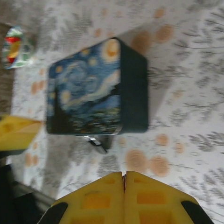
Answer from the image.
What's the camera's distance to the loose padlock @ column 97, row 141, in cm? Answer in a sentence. From where the picture was taken, the loose padlock @ column 97, row 141 is about 30.4 centimetres away.
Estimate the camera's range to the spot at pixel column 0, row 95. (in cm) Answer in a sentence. In this image, the depth of the spot at pixel column 0, row 95 is roughly 67.5 centimetres.
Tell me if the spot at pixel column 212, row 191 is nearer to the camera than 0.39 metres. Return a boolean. true
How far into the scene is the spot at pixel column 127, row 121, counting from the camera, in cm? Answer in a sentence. From the lens, the spot at pixel column 127, row 121 is about 22.9 centimetres away.
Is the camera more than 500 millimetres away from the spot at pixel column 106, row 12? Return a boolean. false
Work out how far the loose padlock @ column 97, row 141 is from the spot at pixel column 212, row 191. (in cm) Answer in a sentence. The real-world distance between the loose padlock @ column 97, row 141 and the spot at pixel column 212, row 191 is approximately 17.7 centimetres.
